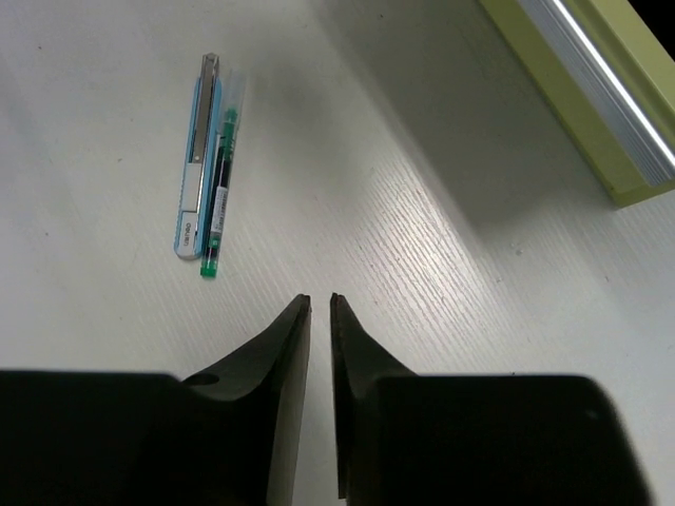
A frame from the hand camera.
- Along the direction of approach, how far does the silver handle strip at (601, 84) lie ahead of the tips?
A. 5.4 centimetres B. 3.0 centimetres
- A. 5.4 centimetres
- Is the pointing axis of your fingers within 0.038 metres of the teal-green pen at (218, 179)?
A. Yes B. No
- B. No
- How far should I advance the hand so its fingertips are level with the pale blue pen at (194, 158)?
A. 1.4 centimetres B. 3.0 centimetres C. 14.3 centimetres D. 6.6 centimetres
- C. 14.3 centimetres
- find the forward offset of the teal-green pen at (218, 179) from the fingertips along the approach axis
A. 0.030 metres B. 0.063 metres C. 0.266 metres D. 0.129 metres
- D. 0.129 metres
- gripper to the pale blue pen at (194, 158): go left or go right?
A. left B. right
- A. left
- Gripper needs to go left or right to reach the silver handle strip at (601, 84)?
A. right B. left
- A. right
